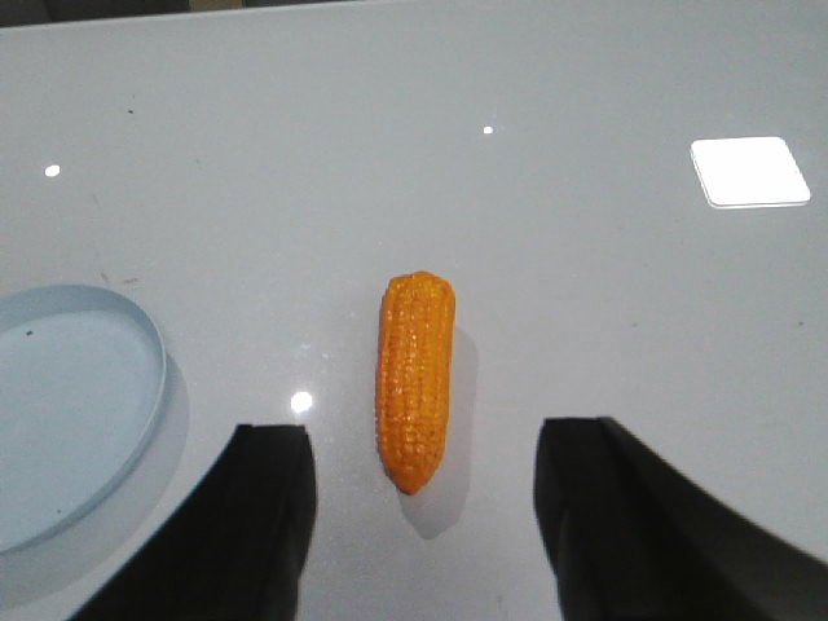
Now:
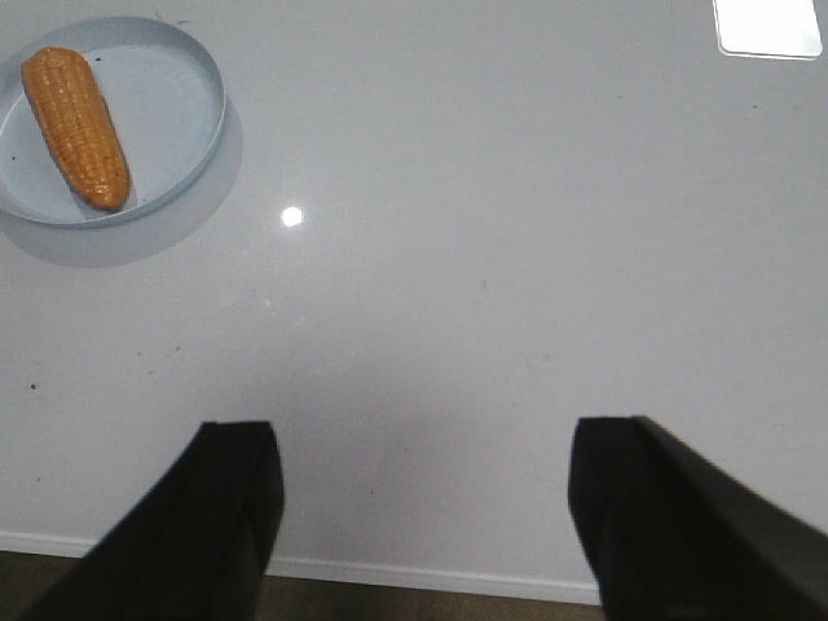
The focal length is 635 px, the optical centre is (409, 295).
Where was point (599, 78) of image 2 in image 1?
[595, 291]
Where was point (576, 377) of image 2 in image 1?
out of view
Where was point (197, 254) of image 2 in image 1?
hidden
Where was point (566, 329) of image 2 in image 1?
out of view
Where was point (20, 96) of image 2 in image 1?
out of view
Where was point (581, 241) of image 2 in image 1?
hidden
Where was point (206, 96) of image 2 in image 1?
[146, 363]
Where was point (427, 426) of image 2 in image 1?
out of view
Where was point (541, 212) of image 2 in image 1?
hidden
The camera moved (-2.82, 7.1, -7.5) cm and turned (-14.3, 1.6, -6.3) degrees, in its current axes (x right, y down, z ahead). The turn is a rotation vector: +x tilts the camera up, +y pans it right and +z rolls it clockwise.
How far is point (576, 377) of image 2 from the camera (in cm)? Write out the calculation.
Same point in image 1: out of view, so can't triangulate
Depth by eye ≈ 39.4 cm
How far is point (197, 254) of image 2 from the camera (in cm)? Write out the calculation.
Same point in image 1: hidden, so can't triangulate
Depth by eye ≈ 43.1 cm
